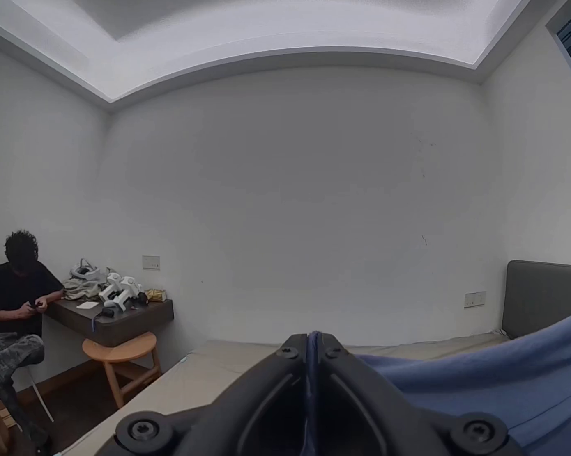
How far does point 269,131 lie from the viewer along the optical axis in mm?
1416

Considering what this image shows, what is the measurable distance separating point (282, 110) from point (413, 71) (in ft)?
3.314

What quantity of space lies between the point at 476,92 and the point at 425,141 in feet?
2.427

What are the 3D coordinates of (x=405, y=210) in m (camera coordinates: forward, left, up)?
(1.239, -0.695, 0.109)

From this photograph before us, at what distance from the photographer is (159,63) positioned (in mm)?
1560

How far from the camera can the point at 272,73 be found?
1452 mm

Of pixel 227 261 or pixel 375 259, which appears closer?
pixel 375 259

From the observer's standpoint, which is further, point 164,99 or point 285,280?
point 164,99

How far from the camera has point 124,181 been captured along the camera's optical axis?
5.326ft

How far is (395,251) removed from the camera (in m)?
1.235

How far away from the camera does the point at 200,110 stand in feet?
5.013

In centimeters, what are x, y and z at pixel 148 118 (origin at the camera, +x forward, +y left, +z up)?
(162.4, 116.2, 91.3)

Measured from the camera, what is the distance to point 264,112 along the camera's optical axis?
1.433 meters

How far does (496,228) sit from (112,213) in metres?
2.879

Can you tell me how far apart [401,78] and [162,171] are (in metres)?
1.821

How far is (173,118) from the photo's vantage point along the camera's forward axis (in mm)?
1569

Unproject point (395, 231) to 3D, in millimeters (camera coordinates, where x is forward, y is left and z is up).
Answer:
(1243, -630, -17)

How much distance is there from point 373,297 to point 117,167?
7.219 ft

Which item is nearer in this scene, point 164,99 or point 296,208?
point 296,208

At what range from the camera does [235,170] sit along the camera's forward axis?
1.437m

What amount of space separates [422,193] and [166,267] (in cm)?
173.6
